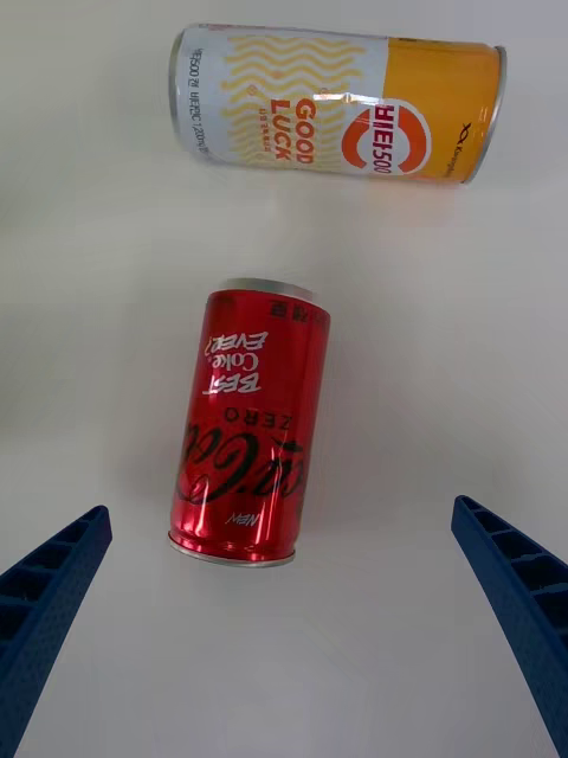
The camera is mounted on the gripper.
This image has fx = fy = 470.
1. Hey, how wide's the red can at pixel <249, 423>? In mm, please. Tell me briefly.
Best guess: 49 mm.
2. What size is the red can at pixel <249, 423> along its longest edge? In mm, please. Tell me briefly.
It's about 97 mm long.
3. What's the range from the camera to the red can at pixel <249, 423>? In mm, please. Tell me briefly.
Looks like 168 mm.
